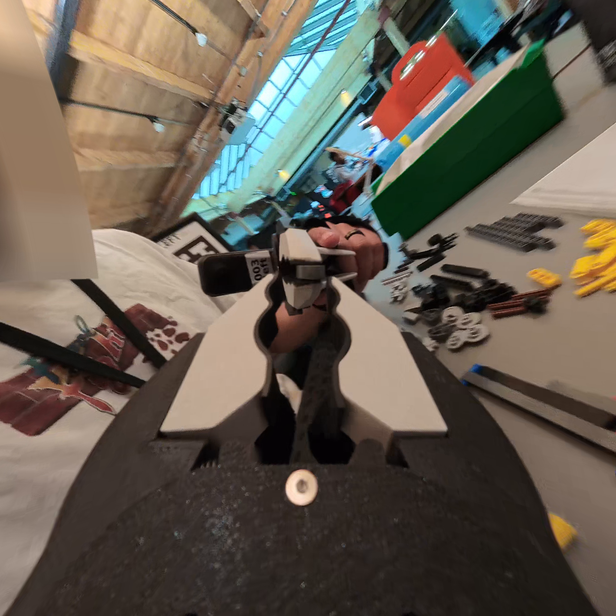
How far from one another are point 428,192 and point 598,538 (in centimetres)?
45.6

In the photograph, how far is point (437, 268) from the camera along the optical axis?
34.7 cm

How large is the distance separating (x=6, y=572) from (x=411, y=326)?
0.35 meters

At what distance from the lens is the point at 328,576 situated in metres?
0.04

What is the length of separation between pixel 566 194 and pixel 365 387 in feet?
1.06

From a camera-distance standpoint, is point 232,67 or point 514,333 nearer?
point 514,333

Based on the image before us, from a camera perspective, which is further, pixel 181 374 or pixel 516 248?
pixel 516 248

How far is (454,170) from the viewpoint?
16.71 inches

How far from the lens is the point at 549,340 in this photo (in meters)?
0.17

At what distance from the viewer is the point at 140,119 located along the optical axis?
3.63 meters

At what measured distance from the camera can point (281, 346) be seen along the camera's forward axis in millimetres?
449

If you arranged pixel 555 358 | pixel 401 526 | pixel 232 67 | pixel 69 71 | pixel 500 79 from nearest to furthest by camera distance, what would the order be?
1. pixel 401 526
2. pixel 555 358
3. pixel 500 79
4. pixel 69 71
5. pixel 232 67

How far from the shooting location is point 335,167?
11.979 ft

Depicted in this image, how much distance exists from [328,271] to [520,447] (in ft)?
0.56

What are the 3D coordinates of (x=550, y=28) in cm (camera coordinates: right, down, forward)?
(210.5, -241.7, 228.1)

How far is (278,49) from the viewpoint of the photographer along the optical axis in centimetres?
413.1

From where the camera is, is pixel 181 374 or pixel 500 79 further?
pixel 500 79

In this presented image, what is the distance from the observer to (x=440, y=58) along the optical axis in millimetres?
1054

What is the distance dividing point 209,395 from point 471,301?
0.25 m

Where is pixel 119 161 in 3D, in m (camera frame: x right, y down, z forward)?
(-2.596, -2.009, 3.591)

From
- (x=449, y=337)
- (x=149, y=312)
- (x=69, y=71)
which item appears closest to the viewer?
(x=449, y=337)

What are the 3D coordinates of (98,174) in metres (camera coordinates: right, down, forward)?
(-2.939, -1.865, 3.660)

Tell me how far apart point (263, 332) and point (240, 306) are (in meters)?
0.02
